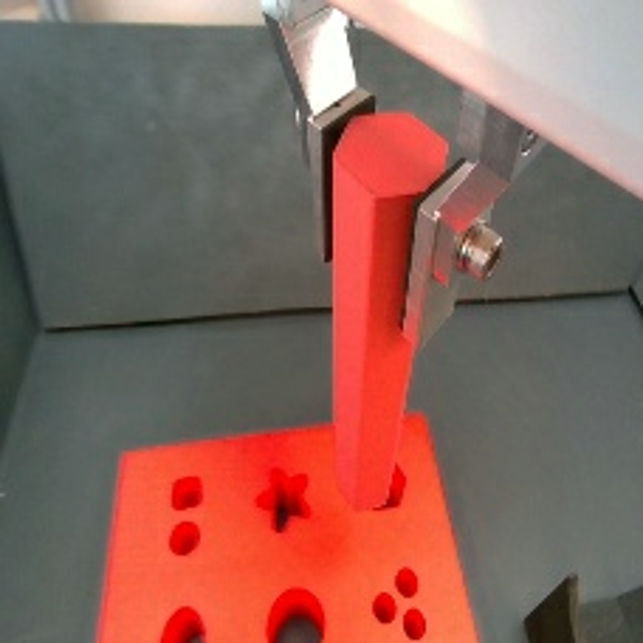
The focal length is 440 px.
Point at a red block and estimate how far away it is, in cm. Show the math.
Location: (224, 542)
Edges: (108, 568), (458, 568)
Apparent size = 458 - 108 = 350 px
Real size ≈ 22.7 cm
Depth = focal length * real size / apparent size = 440 * 22.7 / 350 = 28.5 cm
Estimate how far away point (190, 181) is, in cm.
42.2
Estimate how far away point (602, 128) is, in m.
0.066
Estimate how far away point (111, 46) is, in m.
0.397
